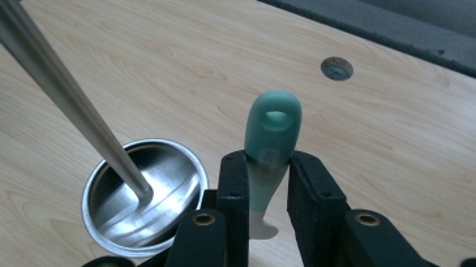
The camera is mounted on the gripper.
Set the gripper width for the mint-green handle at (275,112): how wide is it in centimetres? Around 1.7 cm, I'd say.
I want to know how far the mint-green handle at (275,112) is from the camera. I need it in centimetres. 9.3 cm.
